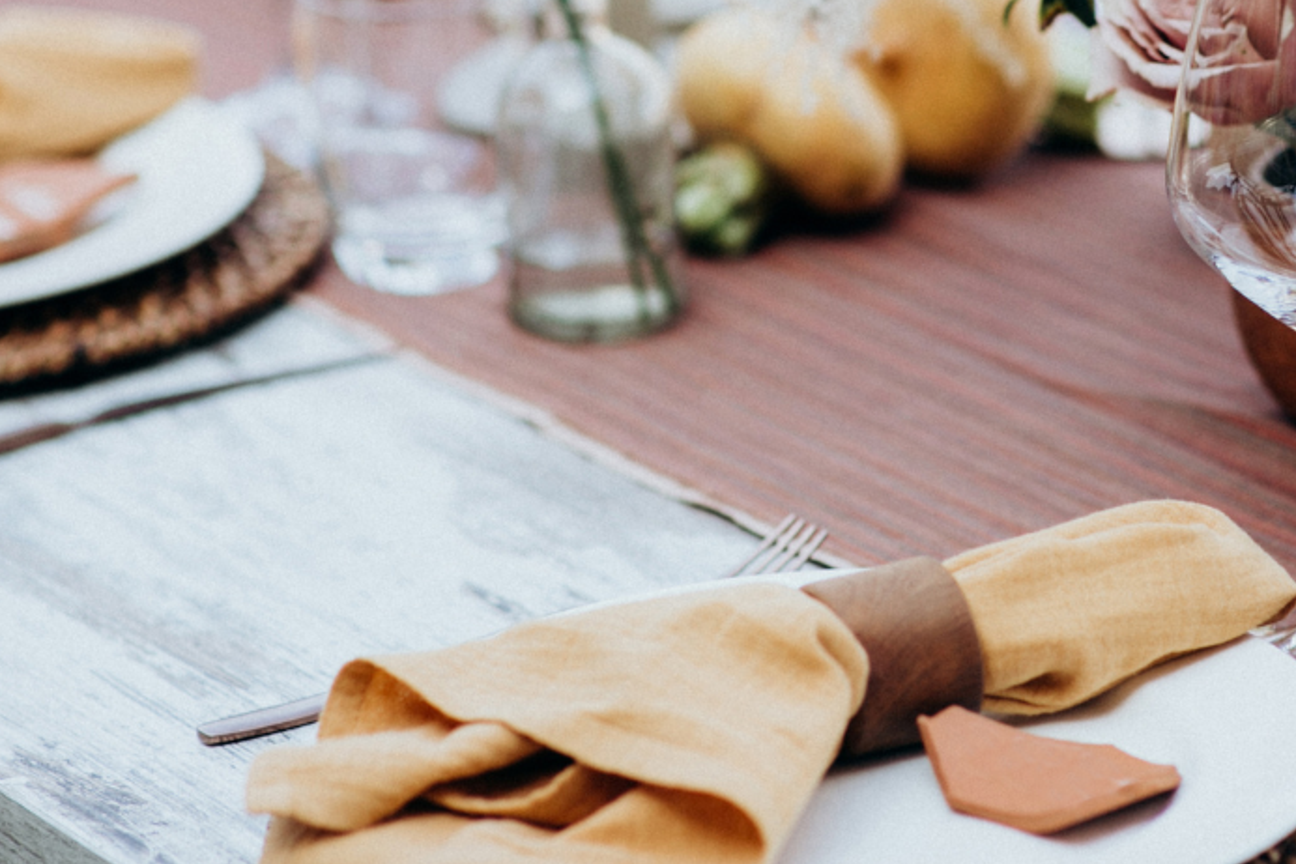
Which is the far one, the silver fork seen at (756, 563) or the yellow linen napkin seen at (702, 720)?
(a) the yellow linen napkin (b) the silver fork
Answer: (b)
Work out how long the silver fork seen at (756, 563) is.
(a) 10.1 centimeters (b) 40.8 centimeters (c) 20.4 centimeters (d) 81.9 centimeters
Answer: (c)
